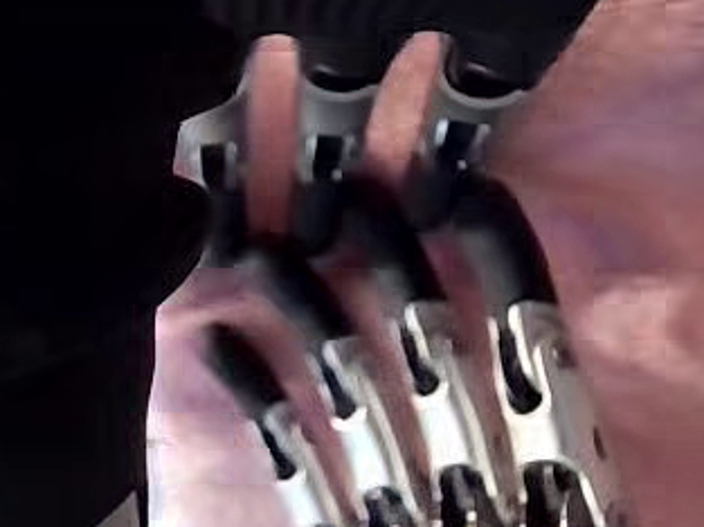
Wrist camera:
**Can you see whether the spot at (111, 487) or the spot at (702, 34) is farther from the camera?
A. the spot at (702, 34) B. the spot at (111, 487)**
A

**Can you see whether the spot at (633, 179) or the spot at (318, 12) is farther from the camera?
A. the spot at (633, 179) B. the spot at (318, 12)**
A

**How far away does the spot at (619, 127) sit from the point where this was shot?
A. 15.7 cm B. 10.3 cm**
A

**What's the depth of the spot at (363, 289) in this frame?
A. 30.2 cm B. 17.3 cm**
B

